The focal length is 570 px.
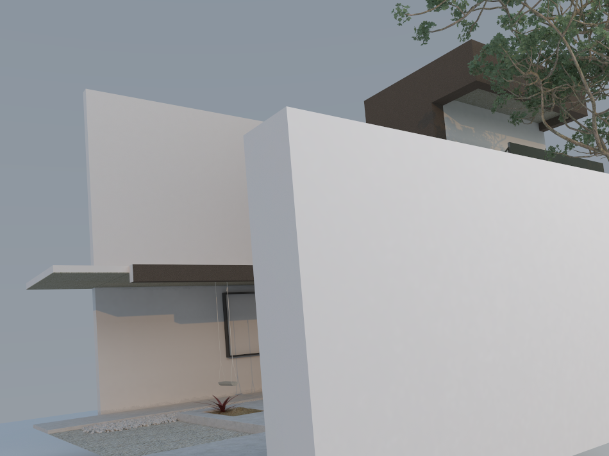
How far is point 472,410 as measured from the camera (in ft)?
11.9

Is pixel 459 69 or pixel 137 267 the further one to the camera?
pixel 459 69

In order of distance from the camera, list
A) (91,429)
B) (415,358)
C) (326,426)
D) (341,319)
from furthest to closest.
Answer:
1. (91,429)
2. (415,358)
3. (341,319)
4. (326,426)

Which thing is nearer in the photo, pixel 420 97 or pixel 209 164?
pixel 420 97

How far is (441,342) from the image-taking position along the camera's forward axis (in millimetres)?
3589

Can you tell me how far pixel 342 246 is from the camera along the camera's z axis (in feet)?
10.7

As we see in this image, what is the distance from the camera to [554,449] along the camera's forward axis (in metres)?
4.08

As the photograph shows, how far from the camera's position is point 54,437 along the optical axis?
12.0 meters

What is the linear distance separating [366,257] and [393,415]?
0.94 m

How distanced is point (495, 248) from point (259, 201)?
183 cm

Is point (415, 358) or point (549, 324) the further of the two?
point (549, 324)

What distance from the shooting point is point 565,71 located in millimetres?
8118

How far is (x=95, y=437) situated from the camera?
7.17 metres

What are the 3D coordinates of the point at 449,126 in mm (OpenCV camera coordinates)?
(2687, -1876, 10730)

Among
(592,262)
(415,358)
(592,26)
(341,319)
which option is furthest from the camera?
(592,26)

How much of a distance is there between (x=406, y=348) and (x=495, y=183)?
62.4 inches

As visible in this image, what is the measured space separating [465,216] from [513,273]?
2.08ft

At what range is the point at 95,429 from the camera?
774 cm

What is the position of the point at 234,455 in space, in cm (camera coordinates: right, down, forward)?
(-60, 195, 471)

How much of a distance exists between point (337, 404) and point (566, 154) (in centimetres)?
753

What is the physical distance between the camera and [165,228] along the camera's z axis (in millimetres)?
10824

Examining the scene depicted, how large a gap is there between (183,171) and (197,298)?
8.22 ft

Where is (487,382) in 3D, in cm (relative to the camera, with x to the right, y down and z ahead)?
(125, 105, 378)
